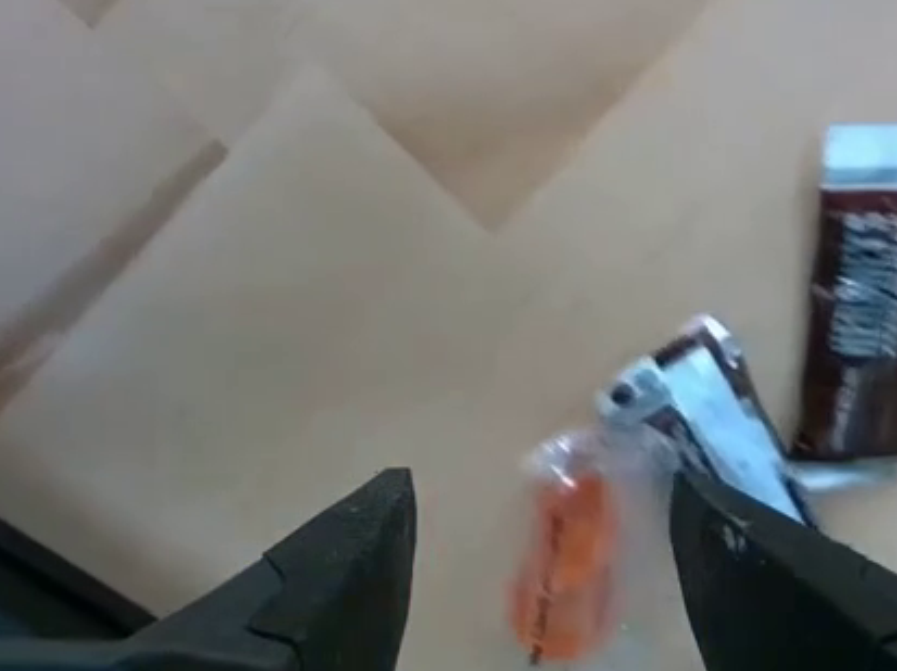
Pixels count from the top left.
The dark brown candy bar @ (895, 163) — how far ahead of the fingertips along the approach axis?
46 millimeters
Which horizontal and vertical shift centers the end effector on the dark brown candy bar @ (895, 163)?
right: 69 millimeters, then up: 49 millimeters
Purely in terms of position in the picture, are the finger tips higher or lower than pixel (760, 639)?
higher
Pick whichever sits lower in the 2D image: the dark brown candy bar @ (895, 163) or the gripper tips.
the gripper tips
